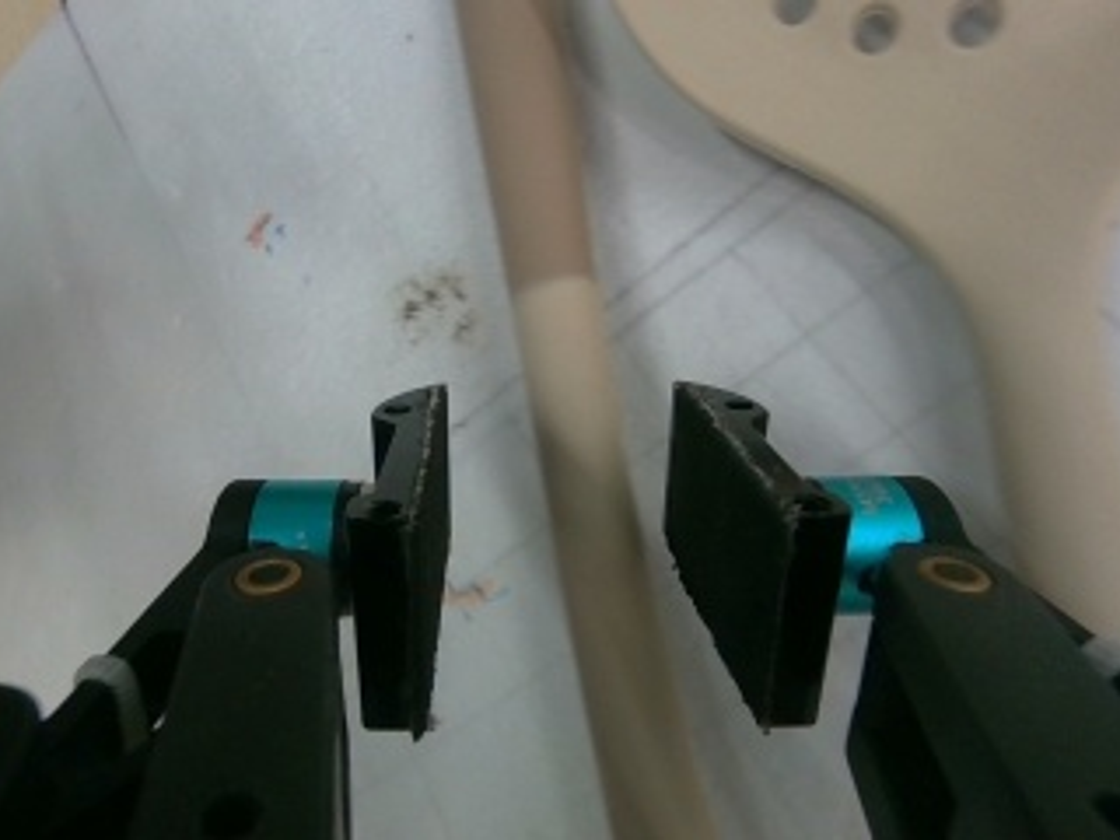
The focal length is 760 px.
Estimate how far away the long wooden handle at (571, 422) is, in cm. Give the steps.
True span ≈ 1.2 cm
Edge pixels: (537, 429), (619, 413)
Span in the image = sqrt((619 - 537)^2 + (429 - 413)^2) = 84 px
Distance = focal length * true span / span in the image = 760 * 1.2 / 84 = 10.9 cm
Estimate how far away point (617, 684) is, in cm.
9.4
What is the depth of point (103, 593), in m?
0.172
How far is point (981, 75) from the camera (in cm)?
11.1
